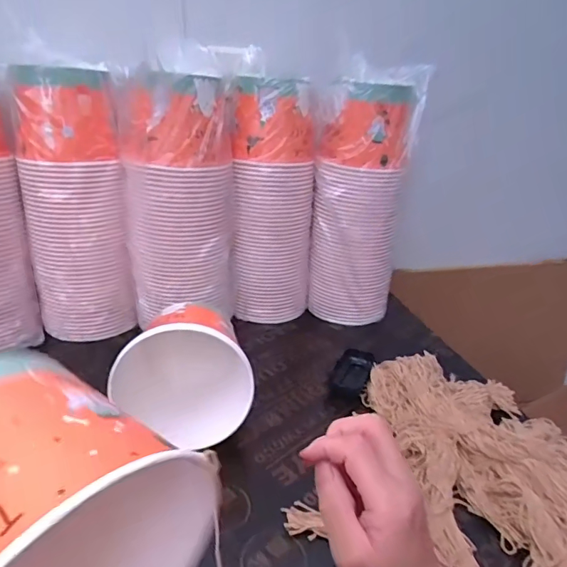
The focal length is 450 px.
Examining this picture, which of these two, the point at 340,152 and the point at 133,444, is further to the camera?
the point at 340,152

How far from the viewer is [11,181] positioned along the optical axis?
0.701m

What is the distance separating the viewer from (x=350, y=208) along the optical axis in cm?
78.6

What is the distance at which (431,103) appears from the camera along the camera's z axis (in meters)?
0.790

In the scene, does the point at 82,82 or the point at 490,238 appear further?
the point at 490,238

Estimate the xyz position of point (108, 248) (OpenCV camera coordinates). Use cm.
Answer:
(-28.6, -5.8, 73.4)

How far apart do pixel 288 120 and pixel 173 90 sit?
0.191 m

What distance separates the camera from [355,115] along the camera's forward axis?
737 mm

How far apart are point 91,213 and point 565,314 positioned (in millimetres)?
1087

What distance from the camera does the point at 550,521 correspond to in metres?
0.448

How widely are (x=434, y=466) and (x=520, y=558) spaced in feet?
0.363

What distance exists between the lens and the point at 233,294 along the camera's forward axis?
33.24 inches

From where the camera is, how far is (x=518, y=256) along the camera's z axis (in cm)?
110.1

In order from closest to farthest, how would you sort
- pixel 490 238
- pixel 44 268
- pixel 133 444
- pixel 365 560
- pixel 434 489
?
pixel 133 444
pixel 365 560
pixel 434 489
pixel 44 268
pixel 490 238

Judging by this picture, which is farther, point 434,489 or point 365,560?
point 434,489

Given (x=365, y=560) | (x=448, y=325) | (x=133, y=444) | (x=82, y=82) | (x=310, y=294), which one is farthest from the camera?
(x=448, y=325)

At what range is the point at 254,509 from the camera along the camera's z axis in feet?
1.555

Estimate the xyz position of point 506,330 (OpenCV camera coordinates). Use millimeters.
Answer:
(655, 137, 1315)

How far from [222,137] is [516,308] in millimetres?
946

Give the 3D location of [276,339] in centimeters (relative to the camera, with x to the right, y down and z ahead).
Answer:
(-1.4, 10.3, 82.6)

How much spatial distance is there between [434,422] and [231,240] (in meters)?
0.461

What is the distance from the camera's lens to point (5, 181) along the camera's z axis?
69.5 centimetres

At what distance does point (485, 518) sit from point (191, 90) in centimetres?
66.7
